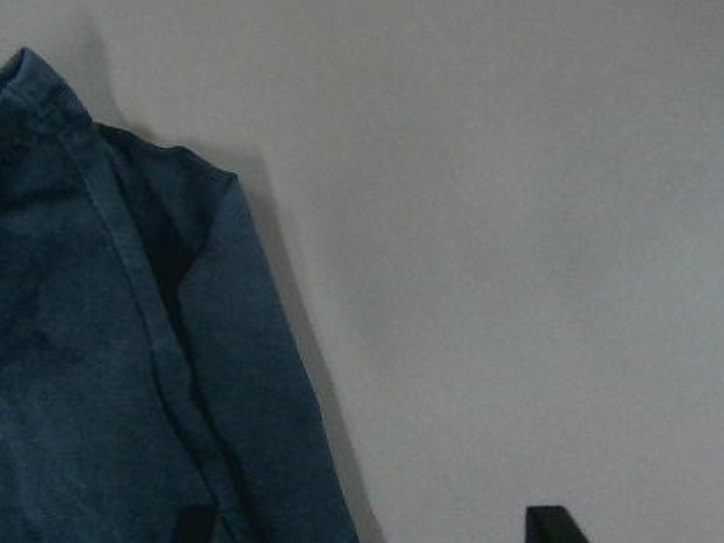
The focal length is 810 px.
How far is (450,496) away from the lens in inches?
9.03

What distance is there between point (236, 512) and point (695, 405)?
0.133m

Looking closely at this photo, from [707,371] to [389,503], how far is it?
0.099 meters

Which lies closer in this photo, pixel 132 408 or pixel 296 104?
pixel 132 408

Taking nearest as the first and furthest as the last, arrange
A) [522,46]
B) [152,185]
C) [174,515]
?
[174,515], [152,185], [522,46]

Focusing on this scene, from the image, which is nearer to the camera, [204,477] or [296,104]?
[204,477]

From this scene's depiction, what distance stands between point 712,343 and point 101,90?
0.646ft

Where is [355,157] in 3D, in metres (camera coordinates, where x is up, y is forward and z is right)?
(0.034, 0.243, -0.002)

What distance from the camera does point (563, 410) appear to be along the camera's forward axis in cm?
23.6

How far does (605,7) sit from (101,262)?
0.564 feet

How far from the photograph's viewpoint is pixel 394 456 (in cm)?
23.0

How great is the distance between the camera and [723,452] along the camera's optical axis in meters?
0.237

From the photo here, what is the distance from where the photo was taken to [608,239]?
0.246 metres

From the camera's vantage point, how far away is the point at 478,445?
232mm

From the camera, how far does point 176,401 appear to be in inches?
8.40

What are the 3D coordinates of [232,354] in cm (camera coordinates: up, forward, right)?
(-2.2, 21.6, -3.4)

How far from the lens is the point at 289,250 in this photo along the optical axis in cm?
23.7

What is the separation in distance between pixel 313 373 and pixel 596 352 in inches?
3.22

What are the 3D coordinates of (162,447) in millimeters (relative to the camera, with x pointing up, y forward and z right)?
(-46, 209, -52)

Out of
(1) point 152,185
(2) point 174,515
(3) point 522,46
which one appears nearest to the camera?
(2) point 174,515

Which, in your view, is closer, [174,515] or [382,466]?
[174,515]

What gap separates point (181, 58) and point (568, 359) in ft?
0.482

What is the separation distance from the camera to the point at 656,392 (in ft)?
0.784
